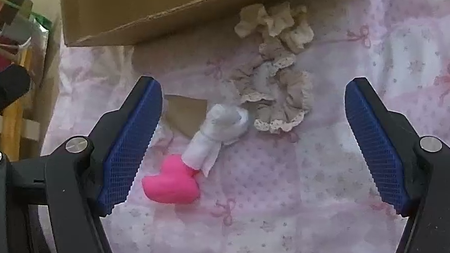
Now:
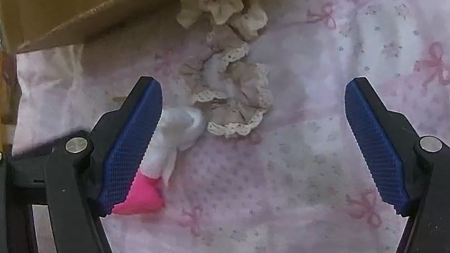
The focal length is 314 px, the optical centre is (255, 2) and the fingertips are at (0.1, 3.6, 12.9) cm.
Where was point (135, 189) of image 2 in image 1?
[171, 180]
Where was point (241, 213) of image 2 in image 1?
[273, 205]
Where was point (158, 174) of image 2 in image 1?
[199, 165]
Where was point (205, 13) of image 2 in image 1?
[259, 26]
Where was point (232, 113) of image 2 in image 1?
[277, 112]
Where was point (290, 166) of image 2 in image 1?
[322, 163]
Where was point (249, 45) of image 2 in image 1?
[296, 56]
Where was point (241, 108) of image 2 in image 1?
[286, 108]
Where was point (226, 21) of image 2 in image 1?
[278, 34]
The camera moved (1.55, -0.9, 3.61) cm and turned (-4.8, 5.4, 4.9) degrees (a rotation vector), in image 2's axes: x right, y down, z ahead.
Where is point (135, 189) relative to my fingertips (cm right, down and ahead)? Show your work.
In image 1: (171, 180)
Lens distortion: too large to triangulate
Depth ≈ 19.1 cm
Right of the camera ≈ -9.0 cm
Down from the camera ≈ 14.0 cm
Offset = (right, down, depth) - fingertips = (-9.0, 14.0, 19.1) - (0.1, 3.6, 12.9) = (-9.1, 10.4, 6.2) cm
Between the fingers? no
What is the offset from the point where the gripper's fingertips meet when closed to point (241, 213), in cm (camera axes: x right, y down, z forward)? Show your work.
In image 1: (273, 205)
Lens distortion: too large to triangulate
Depth ≈ 17.8 cm
Right of the camera ≈ -0.9 cm
Down from the camera ≈ 14.4 cm
Offset = (right, down, depth) - fingertips = (-0.9, 14.4, 17.8) - (0.1, 3.6, 12.9) = (-1.0, 10.8, 4.9) cm
Between the fingers? no
